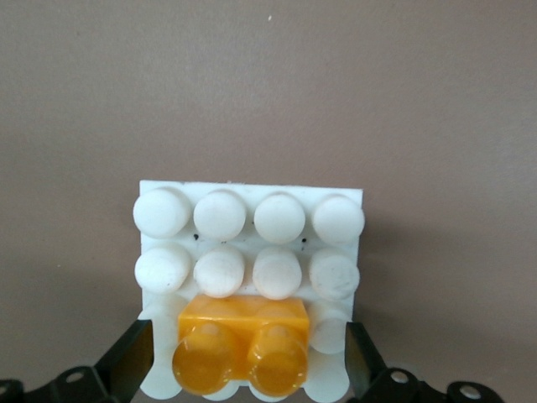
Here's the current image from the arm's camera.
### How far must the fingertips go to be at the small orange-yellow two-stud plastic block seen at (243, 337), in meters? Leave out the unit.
0.01

